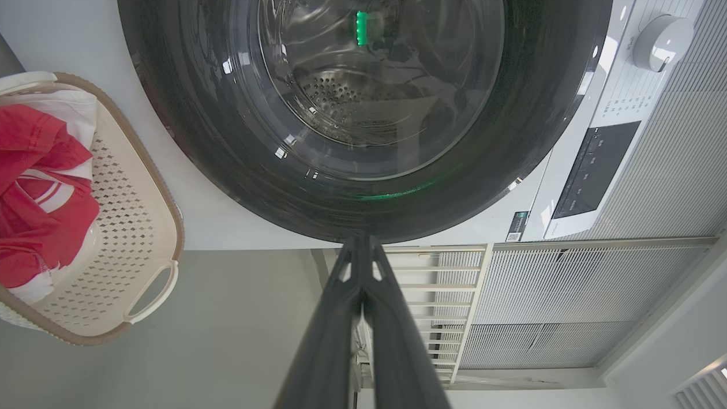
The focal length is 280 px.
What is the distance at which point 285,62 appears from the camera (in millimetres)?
372

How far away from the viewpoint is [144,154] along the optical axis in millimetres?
407

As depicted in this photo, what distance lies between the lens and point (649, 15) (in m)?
0.29

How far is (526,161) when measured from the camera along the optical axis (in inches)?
13.44

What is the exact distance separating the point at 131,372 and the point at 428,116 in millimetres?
693

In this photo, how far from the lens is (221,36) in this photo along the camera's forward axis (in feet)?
1.03

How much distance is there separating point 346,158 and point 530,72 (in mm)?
245

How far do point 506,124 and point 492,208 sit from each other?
15.5 cm

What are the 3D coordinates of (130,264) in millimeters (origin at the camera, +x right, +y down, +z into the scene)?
(-376, 97, 438)

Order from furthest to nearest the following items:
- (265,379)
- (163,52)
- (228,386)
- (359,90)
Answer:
(265,379), (228,386), (359,90), (163,52)

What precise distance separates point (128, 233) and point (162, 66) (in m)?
0.31

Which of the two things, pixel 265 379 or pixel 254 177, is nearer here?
pixel 254 177

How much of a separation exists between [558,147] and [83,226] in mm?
682

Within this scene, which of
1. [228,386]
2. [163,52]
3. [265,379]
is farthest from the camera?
[265,379]

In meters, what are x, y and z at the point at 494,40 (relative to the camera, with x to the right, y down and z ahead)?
(0.143, -0.178, 0.308)

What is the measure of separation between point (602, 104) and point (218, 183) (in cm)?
51.0

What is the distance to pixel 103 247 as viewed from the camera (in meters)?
0.46

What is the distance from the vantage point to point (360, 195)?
15.95 inches

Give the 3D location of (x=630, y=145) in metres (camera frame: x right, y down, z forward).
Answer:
(0.374, -0.084, 0.383)

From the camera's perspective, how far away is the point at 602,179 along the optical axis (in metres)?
0.42

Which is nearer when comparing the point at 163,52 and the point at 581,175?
the point at 163,52

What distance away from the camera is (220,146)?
0.36m
